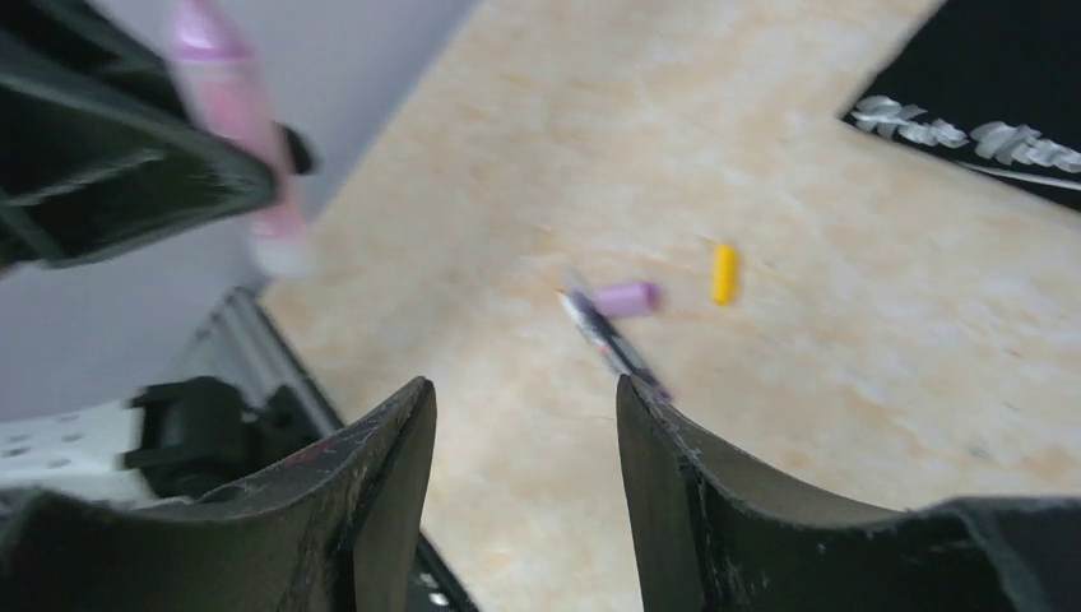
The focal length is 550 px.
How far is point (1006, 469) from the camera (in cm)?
27.0
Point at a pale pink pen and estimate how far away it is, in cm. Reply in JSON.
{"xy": [212, 56], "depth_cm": 15.0}
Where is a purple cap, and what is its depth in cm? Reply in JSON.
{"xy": [632, 298], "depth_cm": 39.1}
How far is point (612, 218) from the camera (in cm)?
45.0
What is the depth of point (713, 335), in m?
0.371
